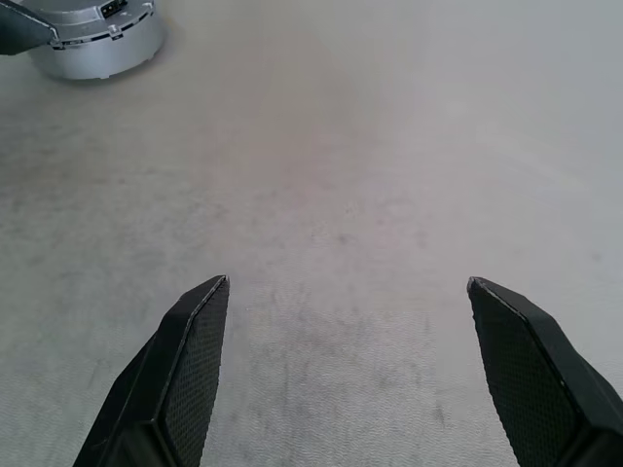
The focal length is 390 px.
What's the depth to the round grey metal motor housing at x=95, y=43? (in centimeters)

Maybe 26.2 cm.

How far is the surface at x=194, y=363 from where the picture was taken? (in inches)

That's 3.0 in.

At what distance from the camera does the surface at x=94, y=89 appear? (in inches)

About 11.4 in.

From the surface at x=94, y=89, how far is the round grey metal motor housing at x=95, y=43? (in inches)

About 1.5 in, straight-line.

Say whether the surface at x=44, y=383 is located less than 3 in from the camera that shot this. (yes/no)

No.

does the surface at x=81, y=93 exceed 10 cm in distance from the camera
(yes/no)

Yes.

